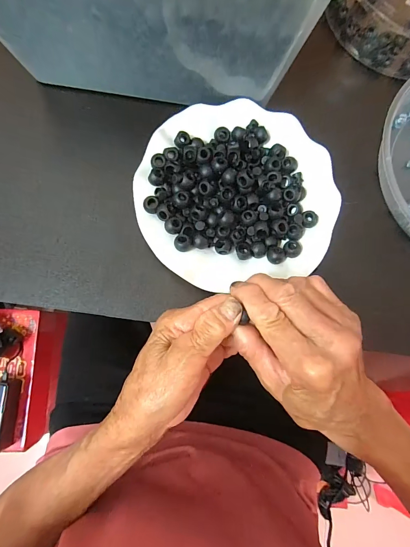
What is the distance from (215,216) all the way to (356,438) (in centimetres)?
20.5

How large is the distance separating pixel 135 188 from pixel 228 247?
0.098m

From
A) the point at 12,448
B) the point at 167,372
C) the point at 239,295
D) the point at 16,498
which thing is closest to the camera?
the point at 167,372

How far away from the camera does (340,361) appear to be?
0.177 m

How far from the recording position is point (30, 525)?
0.232 metres

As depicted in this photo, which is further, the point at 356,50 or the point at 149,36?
the point at 356,50

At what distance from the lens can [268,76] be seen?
0.260 metres

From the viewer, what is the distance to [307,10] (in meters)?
0.203

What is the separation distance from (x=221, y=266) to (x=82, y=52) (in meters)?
0.223

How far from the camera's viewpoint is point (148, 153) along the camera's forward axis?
27.6cm

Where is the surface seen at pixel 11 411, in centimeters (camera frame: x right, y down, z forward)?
(-38.6, 27.4, 59.4)

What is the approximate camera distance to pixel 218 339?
0.204 m

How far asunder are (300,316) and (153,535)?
0.644 feet

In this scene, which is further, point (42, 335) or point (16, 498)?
point (42, 335)

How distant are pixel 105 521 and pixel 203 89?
0.384 m

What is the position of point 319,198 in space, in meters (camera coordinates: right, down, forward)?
(0.108, -0.071, 0.281)

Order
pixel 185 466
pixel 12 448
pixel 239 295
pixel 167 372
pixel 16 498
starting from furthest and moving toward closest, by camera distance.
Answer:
pixel 12 448, pixel 185 466, pixel 16 498, pixel 239 295, pixel 167 372

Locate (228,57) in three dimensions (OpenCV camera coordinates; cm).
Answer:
(1.9, -17.5, 24.2)

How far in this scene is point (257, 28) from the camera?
0.708ft

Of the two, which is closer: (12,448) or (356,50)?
(356,50)

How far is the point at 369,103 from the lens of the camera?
35.2 centimetres

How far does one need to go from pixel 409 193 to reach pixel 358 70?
0.531 ft

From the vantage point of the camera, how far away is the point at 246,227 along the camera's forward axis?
0.884ft
